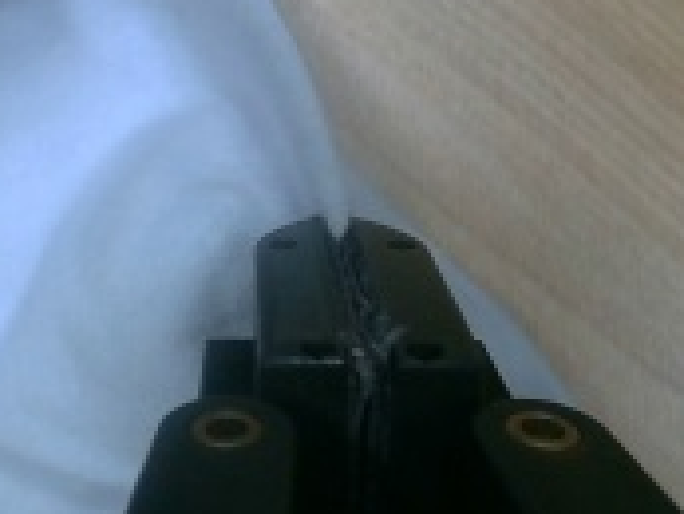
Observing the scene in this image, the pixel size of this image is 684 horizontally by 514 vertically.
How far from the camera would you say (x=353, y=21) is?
0.451 ft

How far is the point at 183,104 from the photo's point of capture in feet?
0.389

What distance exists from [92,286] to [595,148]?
7.8cm

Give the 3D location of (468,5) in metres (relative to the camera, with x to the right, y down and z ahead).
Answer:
(0.020, -0.040, 0.139)

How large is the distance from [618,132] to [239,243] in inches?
2.50

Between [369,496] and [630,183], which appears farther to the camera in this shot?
[630,183]

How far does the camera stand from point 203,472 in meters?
0.067

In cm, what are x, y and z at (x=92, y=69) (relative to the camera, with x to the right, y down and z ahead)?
(-3.6, -2.7, 12.0)

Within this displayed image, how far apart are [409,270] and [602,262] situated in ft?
0.164

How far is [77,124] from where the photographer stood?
0.386 feet

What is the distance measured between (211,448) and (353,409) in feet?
0.051

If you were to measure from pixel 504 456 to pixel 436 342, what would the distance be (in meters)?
0.014

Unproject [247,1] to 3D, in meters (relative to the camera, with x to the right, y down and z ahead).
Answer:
(-0.013, -0.034, 0.114)

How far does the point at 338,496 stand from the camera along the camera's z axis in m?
0.081

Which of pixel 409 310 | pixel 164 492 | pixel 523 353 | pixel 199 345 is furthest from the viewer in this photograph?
pixel 523 353

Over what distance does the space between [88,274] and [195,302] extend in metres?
0.015

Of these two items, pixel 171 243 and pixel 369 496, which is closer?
pixel 369 496

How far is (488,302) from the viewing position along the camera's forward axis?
0.427ft

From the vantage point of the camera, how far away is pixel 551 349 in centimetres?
13.0

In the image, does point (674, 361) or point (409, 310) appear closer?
point (409, 310)

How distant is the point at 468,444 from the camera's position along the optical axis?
0.248ft

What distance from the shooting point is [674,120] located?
138mm

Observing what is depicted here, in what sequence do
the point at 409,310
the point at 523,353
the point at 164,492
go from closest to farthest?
the point at 164,492
the point at 409,310
the point at 523,353
